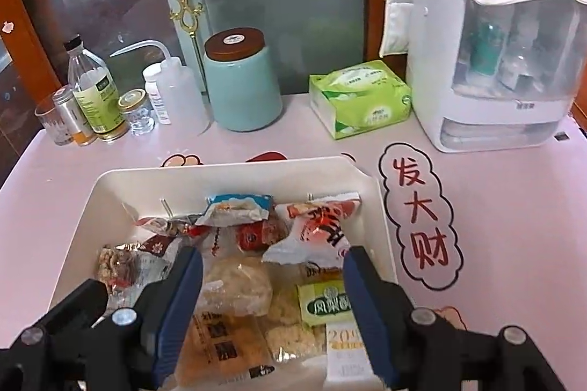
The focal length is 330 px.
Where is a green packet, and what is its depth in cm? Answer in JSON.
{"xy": [356, 99], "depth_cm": 43.8}
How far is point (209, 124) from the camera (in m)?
0.536
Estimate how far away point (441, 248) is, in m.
0.335
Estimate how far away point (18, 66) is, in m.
0.501
